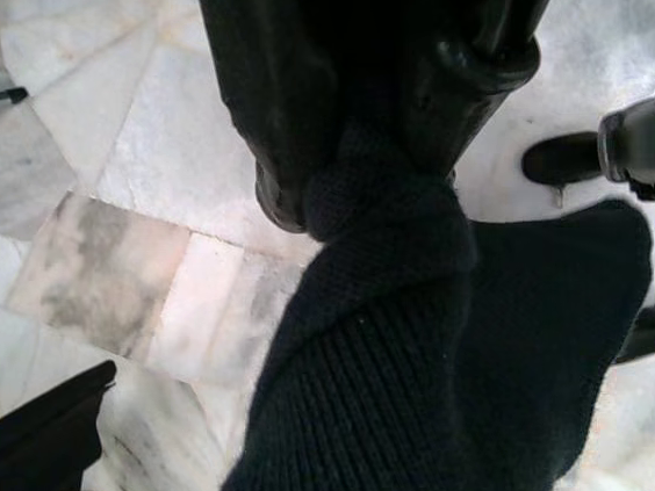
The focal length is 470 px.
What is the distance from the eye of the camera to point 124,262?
78.6 cm

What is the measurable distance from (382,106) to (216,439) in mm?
825

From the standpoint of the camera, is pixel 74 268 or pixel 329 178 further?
pixel 74 268

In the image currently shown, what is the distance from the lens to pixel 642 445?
801 millimetres

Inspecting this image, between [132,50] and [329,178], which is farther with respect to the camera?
[132,50]

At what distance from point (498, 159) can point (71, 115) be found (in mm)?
683

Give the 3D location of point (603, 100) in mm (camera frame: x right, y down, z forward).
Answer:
(371, -195, 633)

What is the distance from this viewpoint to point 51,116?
784 mm

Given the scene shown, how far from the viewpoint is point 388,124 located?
6.4 centimetres

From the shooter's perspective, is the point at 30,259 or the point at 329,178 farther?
the point at 30,259

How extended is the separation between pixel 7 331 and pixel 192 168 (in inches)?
17.14

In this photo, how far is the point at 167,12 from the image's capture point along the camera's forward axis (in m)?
0.772

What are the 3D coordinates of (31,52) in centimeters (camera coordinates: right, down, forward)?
(-50.1, -32.7, 78.3)

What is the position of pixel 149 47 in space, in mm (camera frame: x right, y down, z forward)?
(-297, -332, 773)

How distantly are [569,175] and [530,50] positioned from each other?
24.04 inches

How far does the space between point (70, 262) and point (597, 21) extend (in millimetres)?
886

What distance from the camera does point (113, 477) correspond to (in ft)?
2.615

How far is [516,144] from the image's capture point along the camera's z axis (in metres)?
0.637

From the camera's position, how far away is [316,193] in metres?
0.066

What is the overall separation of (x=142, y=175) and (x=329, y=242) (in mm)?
778

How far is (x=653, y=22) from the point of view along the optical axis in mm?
650
